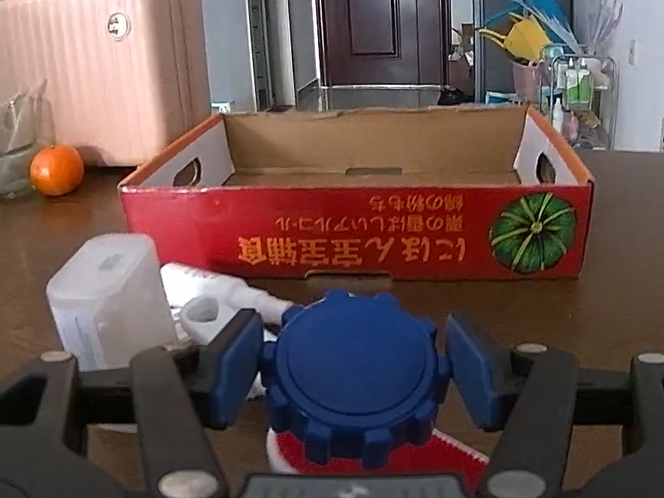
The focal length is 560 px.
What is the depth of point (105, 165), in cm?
63.7
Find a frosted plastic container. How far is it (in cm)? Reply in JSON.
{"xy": [109, 307], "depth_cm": 22.6}
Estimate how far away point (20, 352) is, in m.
0.307
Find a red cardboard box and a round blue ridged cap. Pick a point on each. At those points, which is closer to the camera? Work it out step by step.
Red cardboard box: at (459, 192), depth ~ 34.9 cm
Round blue ridged cap: at (355, 375), depth ~ 11.5 cm
Comparison: 11.5 < 34.9
Closer: round blue ridged cap
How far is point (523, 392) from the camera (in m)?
0.081
